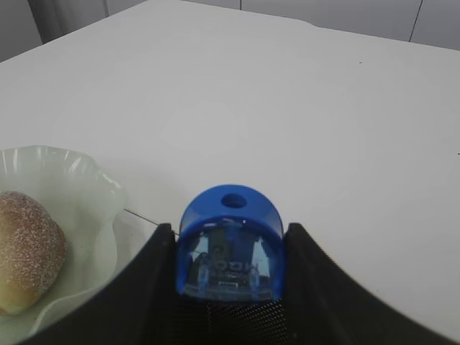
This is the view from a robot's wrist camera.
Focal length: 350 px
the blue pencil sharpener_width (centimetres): 3.1
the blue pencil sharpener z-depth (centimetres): 10.5
